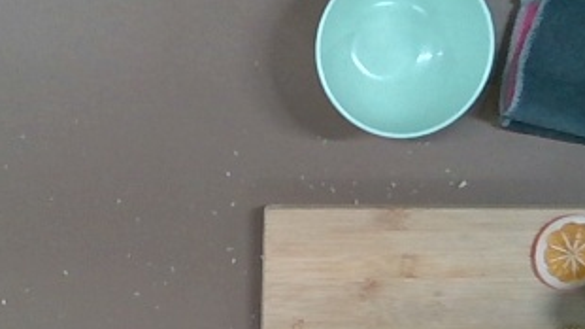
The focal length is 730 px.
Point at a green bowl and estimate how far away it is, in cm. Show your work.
Position in the image: (406, 23)
Edges: (316, 47), (493, 47)
Size in the image = 493 - 316 = 177 px
Real size ≈ 11.7 cm
Depth = focal length * real size / size in the image = 730 * 11.7 / 177 = 48.3 cm
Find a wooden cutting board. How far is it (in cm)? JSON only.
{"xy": [412, 320], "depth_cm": 55.9}
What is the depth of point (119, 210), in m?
0.557
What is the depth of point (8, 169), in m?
0.551
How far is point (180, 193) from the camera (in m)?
0.555
